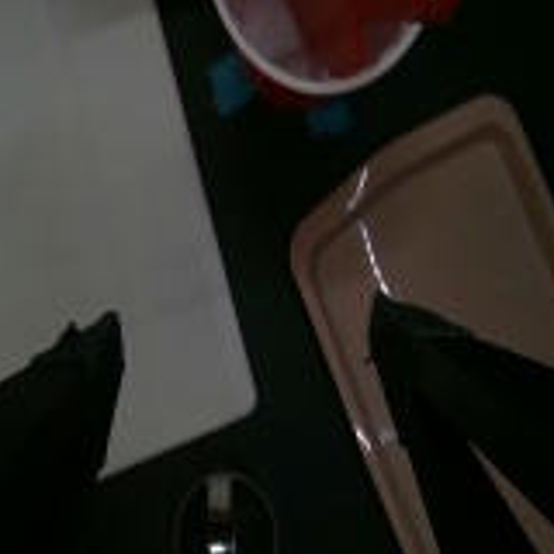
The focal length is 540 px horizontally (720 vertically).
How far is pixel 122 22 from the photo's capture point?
0.305m

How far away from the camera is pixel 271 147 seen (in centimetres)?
32.1

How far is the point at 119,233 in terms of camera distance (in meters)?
0.310

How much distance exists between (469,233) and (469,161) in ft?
0.107

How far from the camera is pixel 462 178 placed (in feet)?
1.100

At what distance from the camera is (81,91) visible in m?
0.304

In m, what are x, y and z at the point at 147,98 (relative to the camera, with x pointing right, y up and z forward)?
(-0.076, 0.078, 0.309)

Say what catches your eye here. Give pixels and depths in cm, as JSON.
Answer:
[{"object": "flat pink tray", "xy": [476, 257], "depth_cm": 33.9}]

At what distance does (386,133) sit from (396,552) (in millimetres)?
191

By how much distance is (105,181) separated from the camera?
308 mm

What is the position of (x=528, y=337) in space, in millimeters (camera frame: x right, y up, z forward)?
(152, -28, 346)

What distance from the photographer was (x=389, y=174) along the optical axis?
1.067 ft

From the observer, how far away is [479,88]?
33.5cm

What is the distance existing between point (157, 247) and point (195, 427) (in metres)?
0.084

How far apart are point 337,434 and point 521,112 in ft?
0.598
